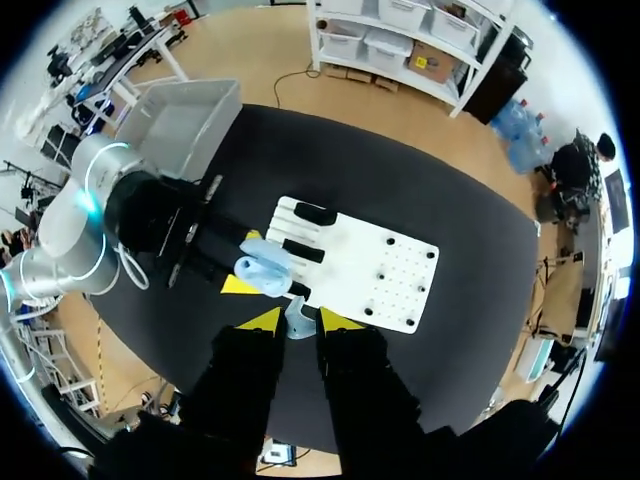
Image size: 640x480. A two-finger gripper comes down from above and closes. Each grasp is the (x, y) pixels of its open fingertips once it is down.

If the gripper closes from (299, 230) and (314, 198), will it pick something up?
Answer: Yes

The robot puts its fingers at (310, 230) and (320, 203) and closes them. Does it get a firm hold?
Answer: Yes

